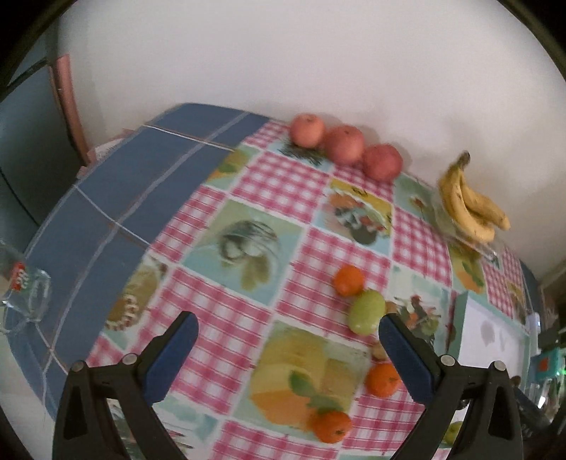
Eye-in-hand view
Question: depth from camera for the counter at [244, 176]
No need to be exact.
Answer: 0.32 metres.

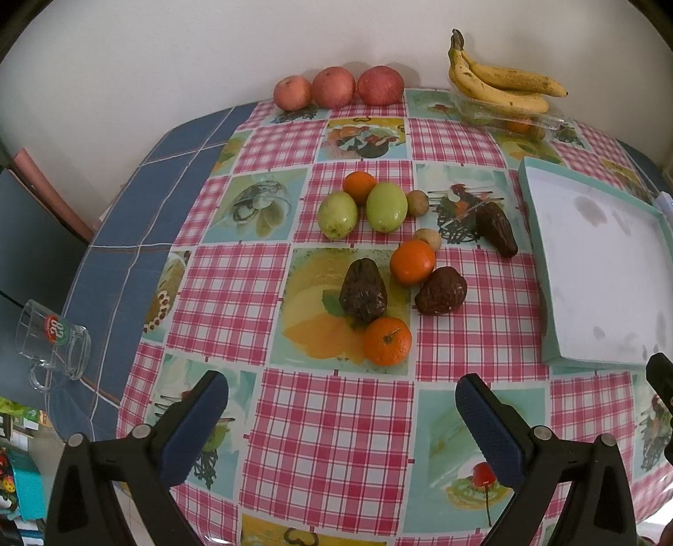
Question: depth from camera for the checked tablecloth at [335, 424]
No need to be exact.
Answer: 0.19 metres.

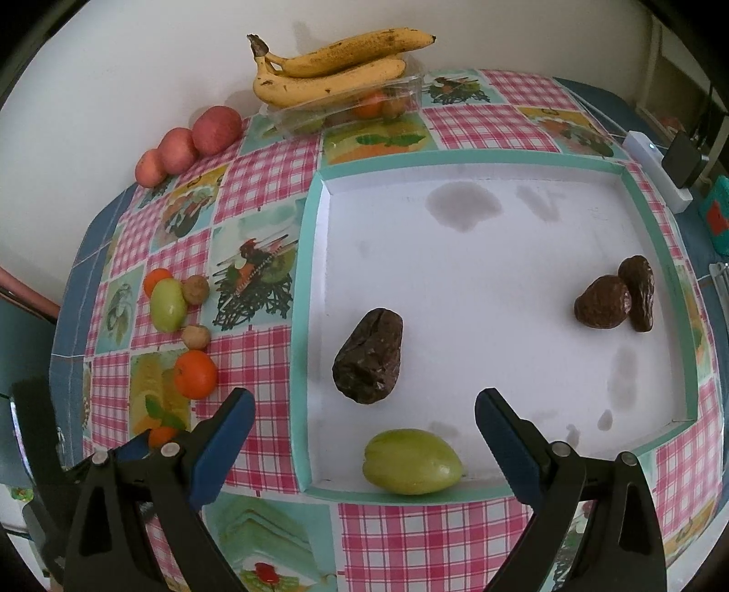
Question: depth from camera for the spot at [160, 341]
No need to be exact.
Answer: 0.24 metres.

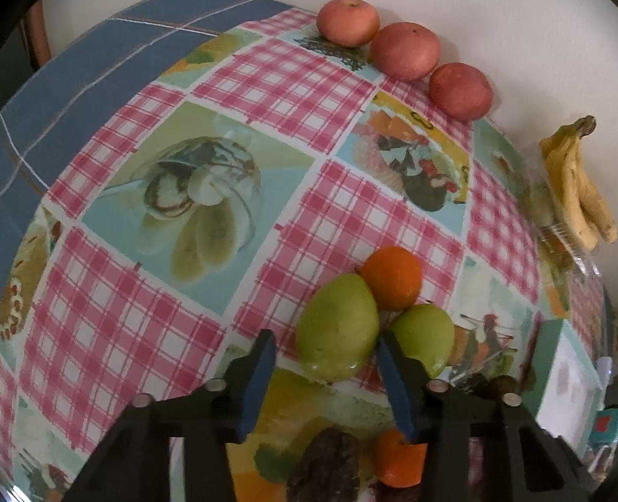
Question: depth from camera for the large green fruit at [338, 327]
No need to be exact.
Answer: 0.11 metres.

